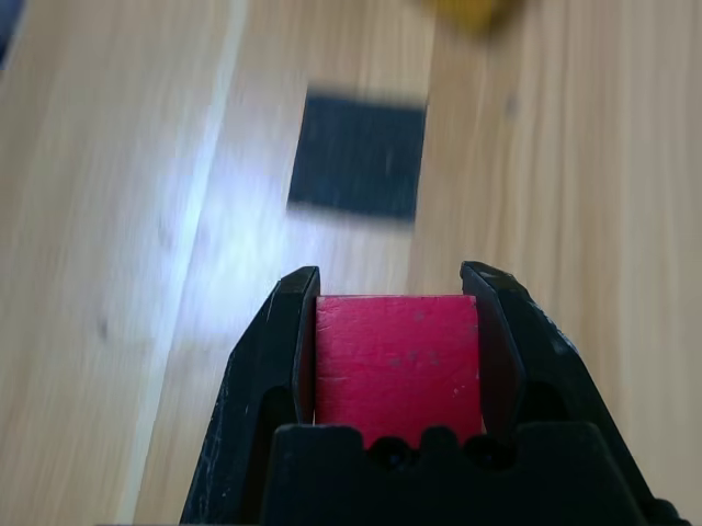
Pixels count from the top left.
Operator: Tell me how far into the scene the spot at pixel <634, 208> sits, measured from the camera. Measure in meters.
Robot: 0.164
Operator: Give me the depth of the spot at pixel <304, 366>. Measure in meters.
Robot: 0.091
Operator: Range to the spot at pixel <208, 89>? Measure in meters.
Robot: 0.169
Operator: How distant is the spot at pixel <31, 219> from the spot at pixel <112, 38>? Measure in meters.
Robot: 0.080
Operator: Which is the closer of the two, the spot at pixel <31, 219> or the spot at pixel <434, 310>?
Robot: spot at pixel <434, 310>
